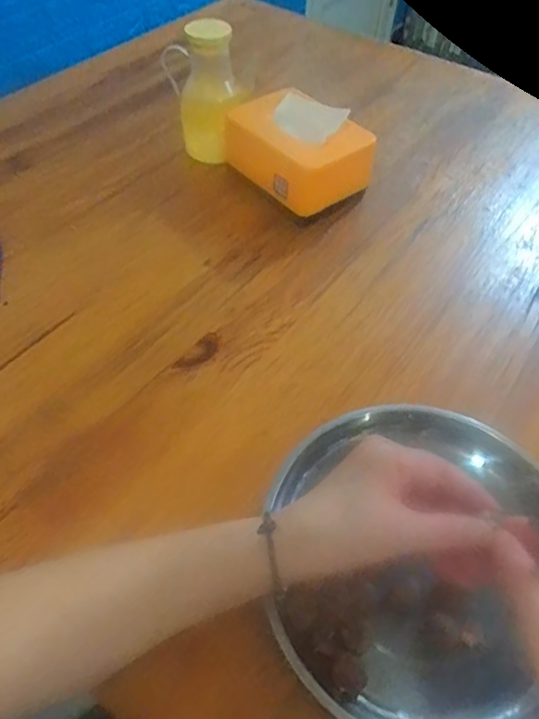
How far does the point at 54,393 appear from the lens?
18.56 inches

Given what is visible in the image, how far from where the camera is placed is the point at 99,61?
858 millimetres

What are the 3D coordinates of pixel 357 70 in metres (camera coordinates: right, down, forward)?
(0.155, -0.506, 0.921)

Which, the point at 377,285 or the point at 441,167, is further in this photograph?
the point at 441,167

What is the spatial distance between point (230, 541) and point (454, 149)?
2.225 feet

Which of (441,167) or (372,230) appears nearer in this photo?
(372,230)

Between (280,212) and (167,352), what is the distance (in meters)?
0.252

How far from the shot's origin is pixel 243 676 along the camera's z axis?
0.347 metres

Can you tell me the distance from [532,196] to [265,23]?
615mm

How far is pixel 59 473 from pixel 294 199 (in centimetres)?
38.2

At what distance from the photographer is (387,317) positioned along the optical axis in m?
0.545

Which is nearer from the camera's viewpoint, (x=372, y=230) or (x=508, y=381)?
(x=508, y=381)

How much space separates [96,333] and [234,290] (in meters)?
0.146

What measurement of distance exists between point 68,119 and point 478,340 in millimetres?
644

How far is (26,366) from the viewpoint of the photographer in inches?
19.26

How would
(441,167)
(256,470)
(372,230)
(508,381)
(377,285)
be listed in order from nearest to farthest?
(256,470) → (508,381) → (377,285) → (372,230) → (441,167)

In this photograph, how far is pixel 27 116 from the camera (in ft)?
2.466

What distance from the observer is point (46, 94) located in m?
0.797

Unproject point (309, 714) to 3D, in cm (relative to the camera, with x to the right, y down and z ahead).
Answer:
(2.6, 22.5, 33.3)

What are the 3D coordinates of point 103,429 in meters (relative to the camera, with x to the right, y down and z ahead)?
(-0.143, 0.060, 0.451)

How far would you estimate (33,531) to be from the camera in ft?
1.311

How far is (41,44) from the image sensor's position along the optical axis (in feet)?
3.815

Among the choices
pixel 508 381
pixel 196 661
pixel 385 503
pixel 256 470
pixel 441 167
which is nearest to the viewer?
pixel 385 503
